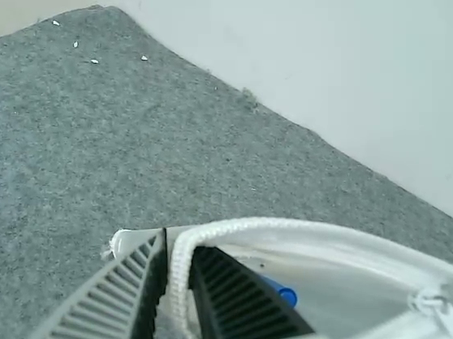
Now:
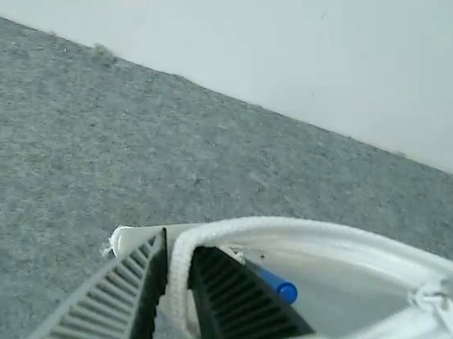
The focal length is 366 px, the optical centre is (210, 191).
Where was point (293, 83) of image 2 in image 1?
[428, 164]
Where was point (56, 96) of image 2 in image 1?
[201, 127]
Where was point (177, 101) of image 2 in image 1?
[305, 155]
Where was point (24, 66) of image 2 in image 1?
[181, 95]
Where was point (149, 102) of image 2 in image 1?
[280, 150]
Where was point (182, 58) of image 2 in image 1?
[319, 116]
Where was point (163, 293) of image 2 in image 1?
on the gripper
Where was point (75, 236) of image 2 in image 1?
hidden
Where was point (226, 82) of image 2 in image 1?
[357, 147]
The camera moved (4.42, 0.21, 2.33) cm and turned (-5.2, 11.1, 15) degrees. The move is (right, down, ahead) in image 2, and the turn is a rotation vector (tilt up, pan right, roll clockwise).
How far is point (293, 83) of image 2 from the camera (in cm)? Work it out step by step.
In image 1: (428, 164)
Lens distortion: small
With the camera's turn undone = (428, 164) rotated by (5.2, -11.1, -15) degrees = (327, 91)
Disparity in x = 327 - 293 = 34 px
Pixels from centre = 327 - 210 = 117 px
Depth = (focal length * move right - pixels from centre * move ahead) / disparity = (366 * 4.42 - 117 * 2.33) / 34 = (1617.72 - 272.61) / 34 = 1345.11 / 34 = 39.6 cm
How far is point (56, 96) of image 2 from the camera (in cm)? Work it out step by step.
In image 1: (201, 127)
Lens distortion: small
With the camera's turn undone = (201, 127) rotated by (5.2, -11.1, -15) degrees = (107, 104)
Disparity in x = 107 - 56 = 51 px
Pixels from centre = 107 - 210 = -103 px
Depth = (focal length * move right - pixels from centre * move ahead) / disparity = (366 * 4.42 - (-103) * 2.33) / 51 = (1617.72 - (-239.99)) / 51 = 1857.71 / 51 = 36.4 cm
